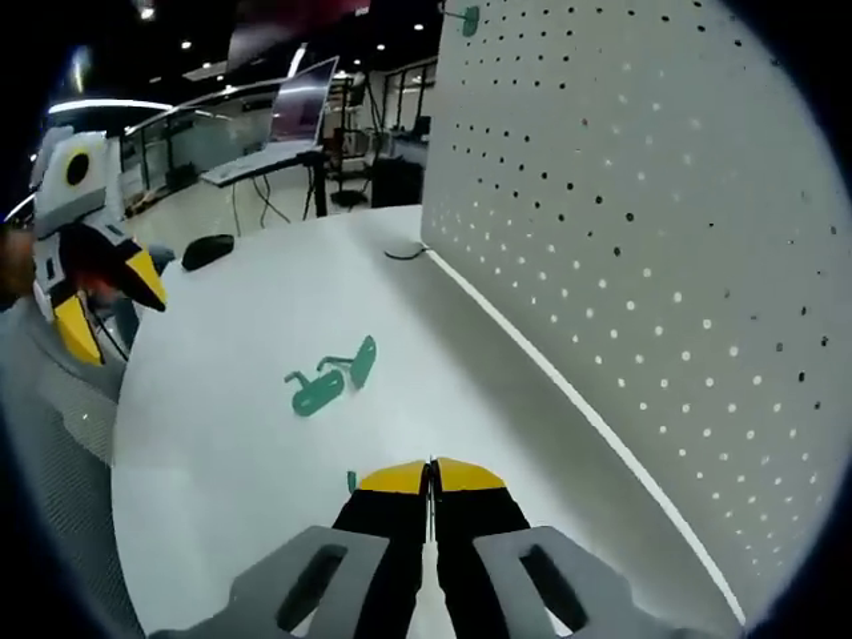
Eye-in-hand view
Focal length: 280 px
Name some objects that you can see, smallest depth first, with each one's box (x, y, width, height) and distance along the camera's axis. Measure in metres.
green plastic hook: [285, 370, 60, 47]; 0.183 m
green plastic hook: [317, 335, 60, 54]; 0.205 m
black computer mouse: [182, 234, 52, 38]; 0.320 m

